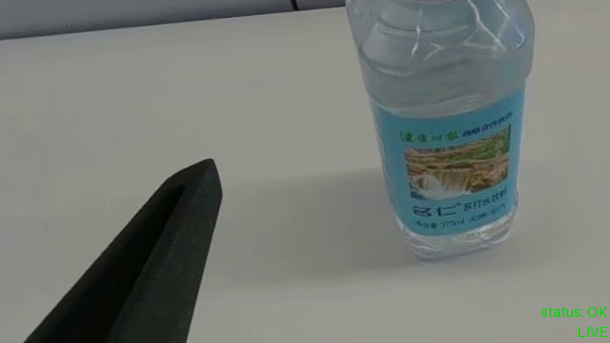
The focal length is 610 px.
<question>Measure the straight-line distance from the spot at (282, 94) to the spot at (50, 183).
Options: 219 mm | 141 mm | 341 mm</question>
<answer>141 mm</answer>
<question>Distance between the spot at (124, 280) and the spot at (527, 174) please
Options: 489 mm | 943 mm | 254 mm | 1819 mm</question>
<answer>254 mm</answer>
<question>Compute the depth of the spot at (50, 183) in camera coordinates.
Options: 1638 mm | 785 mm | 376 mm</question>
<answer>376 mm</answer>
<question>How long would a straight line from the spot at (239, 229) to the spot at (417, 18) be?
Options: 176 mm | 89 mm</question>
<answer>176 mm</answer>
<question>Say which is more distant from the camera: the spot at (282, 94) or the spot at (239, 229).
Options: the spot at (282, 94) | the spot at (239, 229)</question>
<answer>the spot at (282, 94)</answer>
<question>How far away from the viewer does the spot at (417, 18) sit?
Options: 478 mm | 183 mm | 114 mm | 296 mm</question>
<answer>183 mm</answer>
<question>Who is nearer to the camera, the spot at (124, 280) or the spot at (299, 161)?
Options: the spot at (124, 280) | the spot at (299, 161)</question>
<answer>the spot at (124, 280)</answer>
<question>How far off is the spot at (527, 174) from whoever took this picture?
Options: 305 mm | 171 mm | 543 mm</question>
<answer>305 mm</answer>
